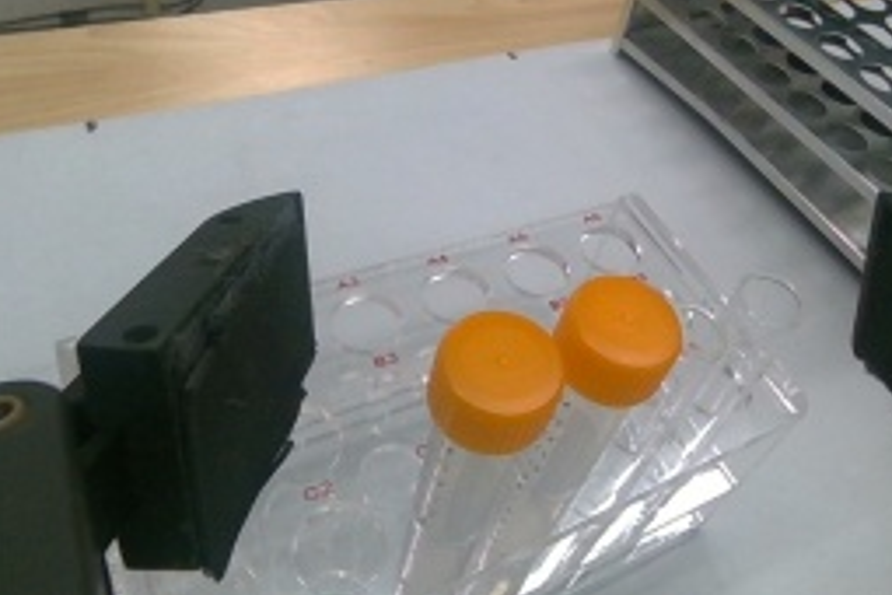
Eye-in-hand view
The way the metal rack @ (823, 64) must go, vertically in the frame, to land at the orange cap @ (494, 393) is down.
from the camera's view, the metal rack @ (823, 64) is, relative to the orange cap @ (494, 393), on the right.
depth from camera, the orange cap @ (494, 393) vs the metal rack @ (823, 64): closer
